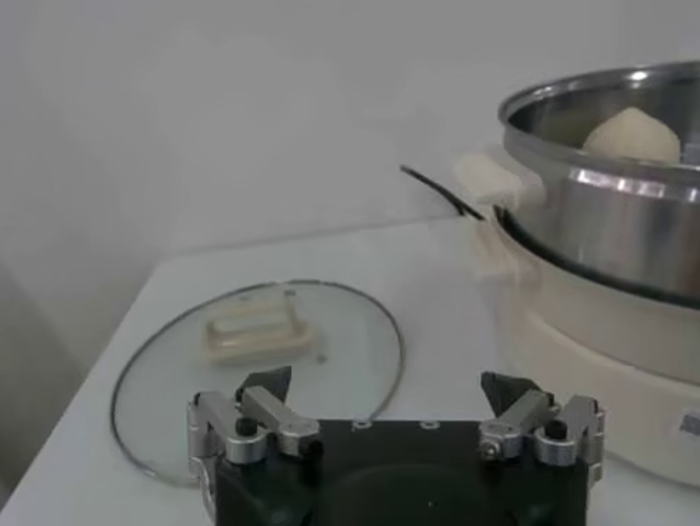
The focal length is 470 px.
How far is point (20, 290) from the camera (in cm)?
68.0
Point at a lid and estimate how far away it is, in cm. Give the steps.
Location: (310, 326)
Edge pixels: (112, 426), (393, 320)
Size in pixels = √((393 - 112)² + (426 - 320)²) = 300 px
True size ≈ 27.0 cm
Distance from the camera = focal length × true size / size in pixels = 470 × 27.0 / 300 = 42.3 cm
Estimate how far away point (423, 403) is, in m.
0.380
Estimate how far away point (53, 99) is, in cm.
56.0
